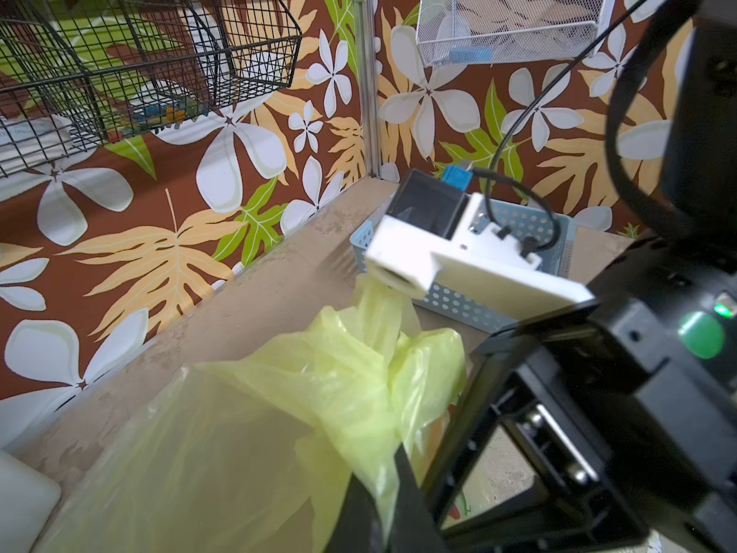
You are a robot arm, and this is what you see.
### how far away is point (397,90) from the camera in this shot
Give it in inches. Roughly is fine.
Measured from the camera, point (397,90) is 29 in away.

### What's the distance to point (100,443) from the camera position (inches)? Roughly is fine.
In camera coordinates, point (100,443) has a depth of 15 in.

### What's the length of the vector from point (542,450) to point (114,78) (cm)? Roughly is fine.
As the crow flies, point (542,450) to point (114,78) is 52 cm.

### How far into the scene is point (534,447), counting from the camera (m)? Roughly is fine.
The depth of point (534,447) is 0.10 m.

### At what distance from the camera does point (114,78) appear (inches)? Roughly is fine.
From where the picture was taken, point (114,78) is about 15 in away.

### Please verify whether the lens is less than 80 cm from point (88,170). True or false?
true

